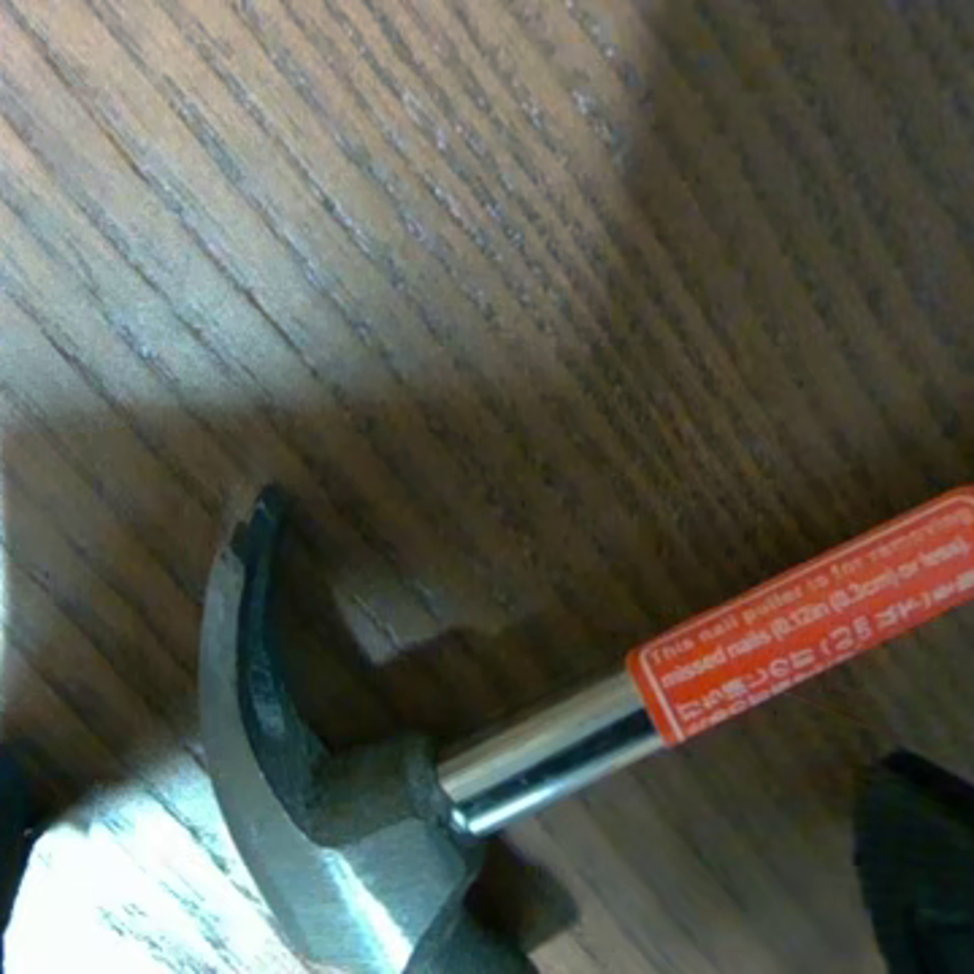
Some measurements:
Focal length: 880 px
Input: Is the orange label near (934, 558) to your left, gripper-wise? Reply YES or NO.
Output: NO.
